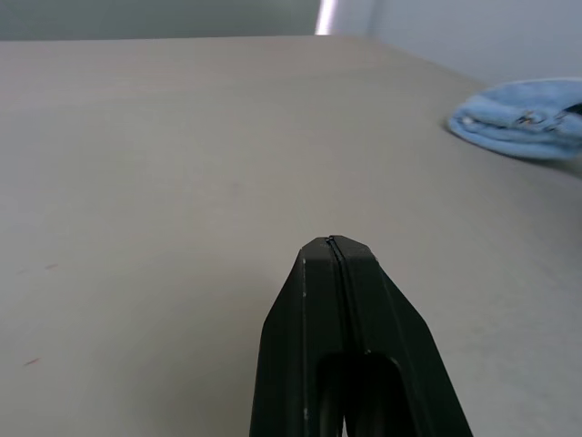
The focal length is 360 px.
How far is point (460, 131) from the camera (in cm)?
41.7
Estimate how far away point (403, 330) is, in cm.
6.2
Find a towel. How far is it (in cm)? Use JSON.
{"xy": [526, 117], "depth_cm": 36.6}
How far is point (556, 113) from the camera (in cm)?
35.1
